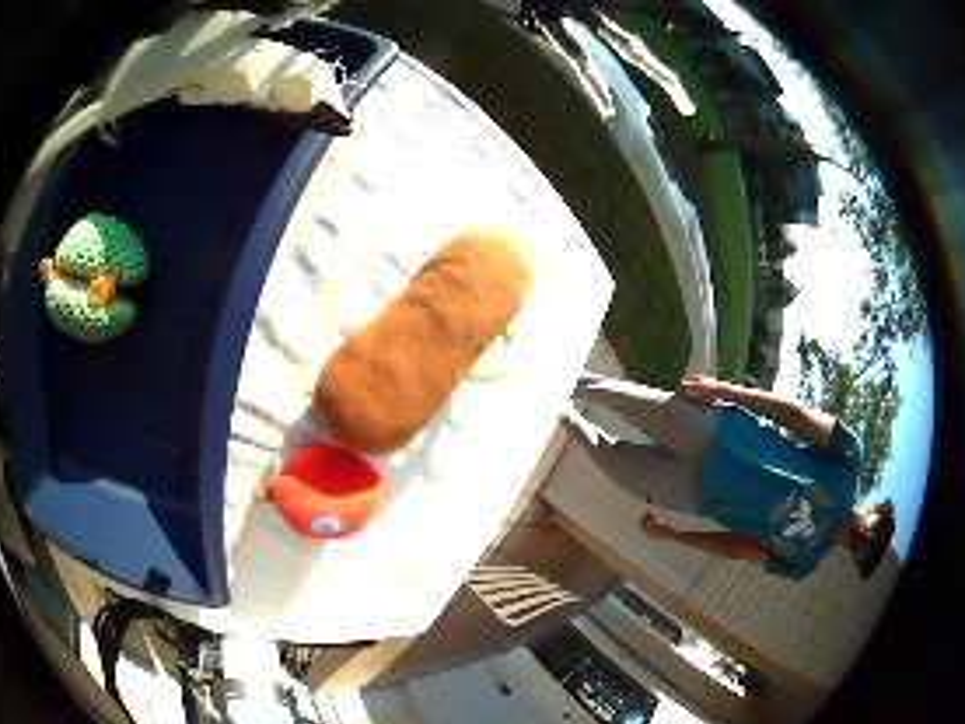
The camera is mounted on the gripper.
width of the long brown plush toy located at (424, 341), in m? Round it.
0.07 m.

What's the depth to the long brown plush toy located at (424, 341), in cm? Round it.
16 cm.

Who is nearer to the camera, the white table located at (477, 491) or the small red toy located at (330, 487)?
The small red toy.

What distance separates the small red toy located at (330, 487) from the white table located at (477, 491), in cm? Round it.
21 cm.

